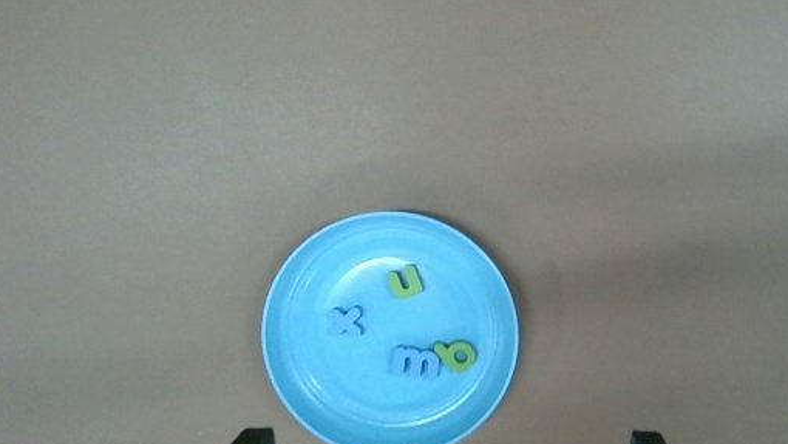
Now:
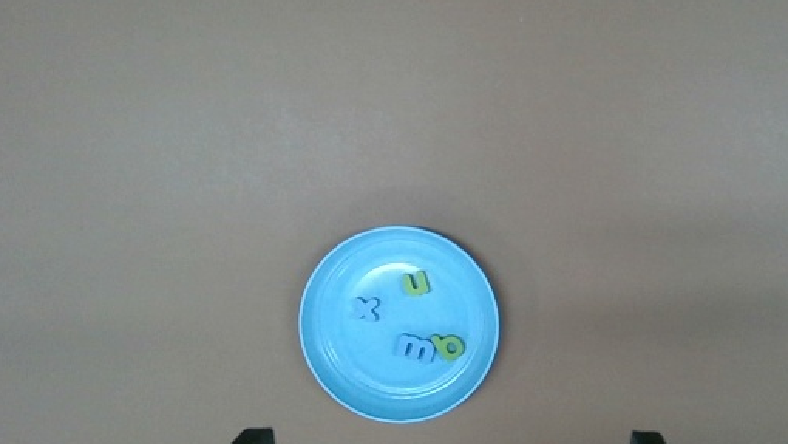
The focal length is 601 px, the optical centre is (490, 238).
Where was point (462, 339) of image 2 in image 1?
[473, 343]
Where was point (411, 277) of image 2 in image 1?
[399, 275]
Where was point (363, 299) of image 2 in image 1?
[342, 309]
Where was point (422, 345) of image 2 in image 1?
[424, 358]
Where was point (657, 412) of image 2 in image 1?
[721, 400]
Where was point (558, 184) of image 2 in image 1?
[570, 134]
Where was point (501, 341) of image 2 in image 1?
[521, 337]
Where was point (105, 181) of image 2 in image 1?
out of view
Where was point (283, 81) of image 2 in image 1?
[199, 41]
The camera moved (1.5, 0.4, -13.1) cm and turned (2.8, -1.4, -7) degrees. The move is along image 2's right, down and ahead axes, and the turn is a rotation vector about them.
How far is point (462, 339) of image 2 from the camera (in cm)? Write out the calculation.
Same point in image 1: (473, 343)
Lens distortion: small
Without the rotation = (473, 343) rotated by (-2.8, 1.4, 7) degrees = (473, 371)
Parallax in y = 371 - 339 = 32 px
Pixels from centre = 371 - 238 = 133 px
Depth = (focal length * move down - pixels from centre * move ahead) / parallax = (601 * 0.4 - 133 * (-13.1)) / 32 = (240.4 - (-1742.3)) / 32 = 1982.7 / 32 = 62.0 cm
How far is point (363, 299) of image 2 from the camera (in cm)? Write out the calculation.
Same point in image 1: (342, 309)
Lens distortion: small
Without the rotation = (342, 309) rotated by (-2.8, 1.4, 7) degrees = (347, 321)
Parallax in y = 321 - 299 = 22 px
Pixels from centre = 321 - 238 = 83 px
Depth = (focal length * move down - pixels from centre * move ahead) / parallax = (601 * 0.4 - 83 * (-13.1)) / 22 = (240.4 - (-1087.3)) / 22 = 1327.7 / 22 = 60.4 cm
